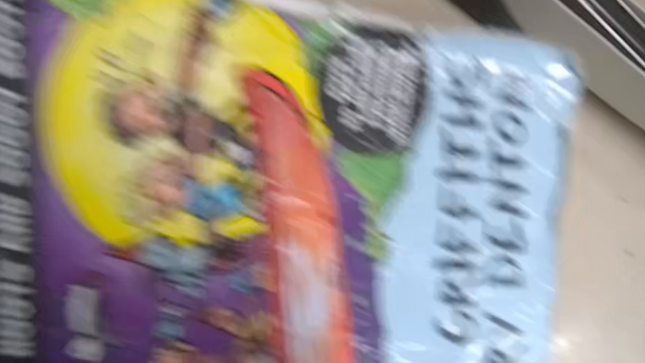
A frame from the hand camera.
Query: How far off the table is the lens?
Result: The camera is at 160 mm.
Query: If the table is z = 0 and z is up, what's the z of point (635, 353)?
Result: Its height is 0 mm.
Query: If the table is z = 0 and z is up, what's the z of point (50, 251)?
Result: It's 26 mm up.
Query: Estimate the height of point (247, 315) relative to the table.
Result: It's 25 mm up.
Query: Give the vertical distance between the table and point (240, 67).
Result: Its height is 33 mm.
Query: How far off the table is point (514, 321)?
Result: Its height is 26 mm.
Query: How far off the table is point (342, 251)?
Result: It's 27 mm up.
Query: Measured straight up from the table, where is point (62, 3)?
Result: Its height is 35 mm.
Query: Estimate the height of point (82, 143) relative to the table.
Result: It's 29 mm up.
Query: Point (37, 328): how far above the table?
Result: Its height is 24 mm.
